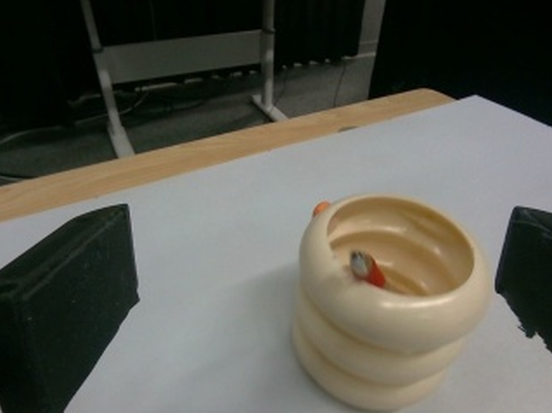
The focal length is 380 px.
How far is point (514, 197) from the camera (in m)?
0.404
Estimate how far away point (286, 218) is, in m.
0.362
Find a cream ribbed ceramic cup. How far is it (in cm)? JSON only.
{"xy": [378, 337], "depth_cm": 17.6}
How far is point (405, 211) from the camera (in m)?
0.240
